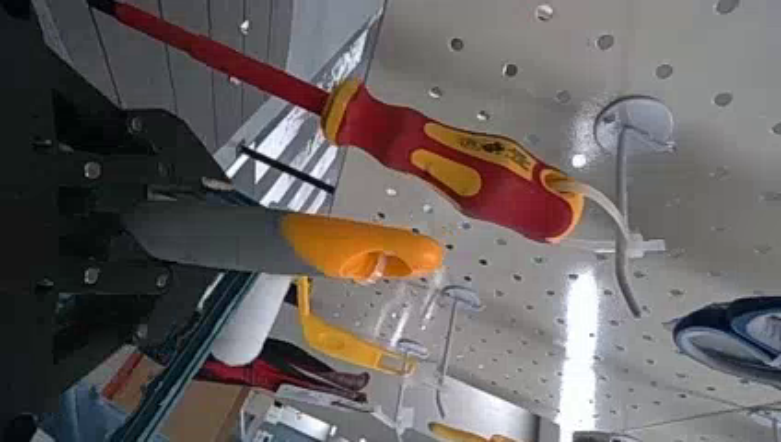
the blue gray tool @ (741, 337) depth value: 15.7 cm
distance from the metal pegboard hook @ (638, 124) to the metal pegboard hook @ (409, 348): 35.1 cm
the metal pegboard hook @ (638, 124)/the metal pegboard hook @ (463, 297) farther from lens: The metal pegboard hook @ (463, 297)
